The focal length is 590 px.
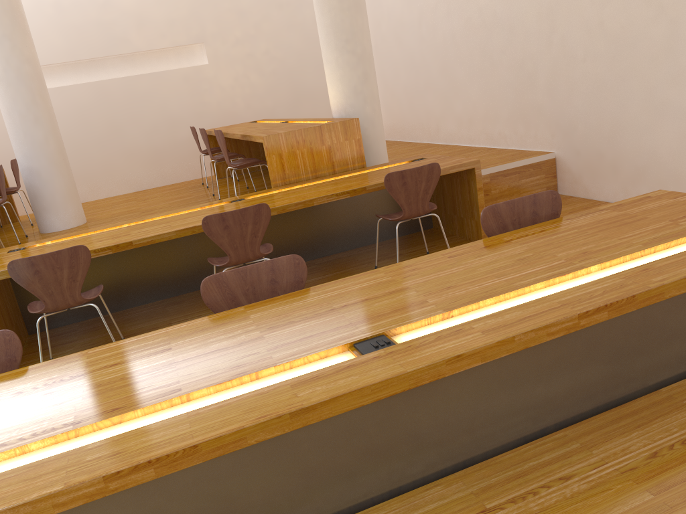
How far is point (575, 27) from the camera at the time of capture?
15.2 ft

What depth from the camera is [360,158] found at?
460 cm

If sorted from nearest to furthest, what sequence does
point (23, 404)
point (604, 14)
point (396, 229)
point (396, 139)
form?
point (23, 404) < point (396, 229) < point (604, 14) < point (396, 139)

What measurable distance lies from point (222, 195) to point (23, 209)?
2.84 m

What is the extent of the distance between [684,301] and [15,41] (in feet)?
18.1

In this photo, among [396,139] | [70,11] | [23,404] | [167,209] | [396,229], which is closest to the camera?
[23,404]

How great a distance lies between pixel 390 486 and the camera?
1.44m

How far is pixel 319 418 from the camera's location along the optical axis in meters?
1.32

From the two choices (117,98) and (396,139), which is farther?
(396,139)

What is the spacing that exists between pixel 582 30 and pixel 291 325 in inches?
156

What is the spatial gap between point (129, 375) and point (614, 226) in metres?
1.71

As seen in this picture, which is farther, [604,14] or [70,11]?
[70,11]

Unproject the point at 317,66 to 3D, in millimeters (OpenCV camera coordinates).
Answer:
(-338, -2566, 7998)

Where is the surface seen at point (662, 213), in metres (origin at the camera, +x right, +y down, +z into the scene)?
(1.19, -0.16, 2.21)

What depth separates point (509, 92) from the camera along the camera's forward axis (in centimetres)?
560

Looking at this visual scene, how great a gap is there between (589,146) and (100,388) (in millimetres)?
4363

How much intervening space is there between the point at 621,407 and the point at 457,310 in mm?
515

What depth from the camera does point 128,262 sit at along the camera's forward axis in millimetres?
4107

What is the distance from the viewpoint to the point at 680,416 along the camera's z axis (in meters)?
1.55

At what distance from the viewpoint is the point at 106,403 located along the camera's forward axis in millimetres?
1473

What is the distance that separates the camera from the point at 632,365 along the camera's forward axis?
1.64 m

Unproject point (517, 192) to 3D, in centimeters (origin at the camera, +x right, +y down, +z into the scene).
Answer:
(151, -56, 515)

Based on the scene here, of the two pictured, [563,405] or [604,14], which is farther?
[604,14]
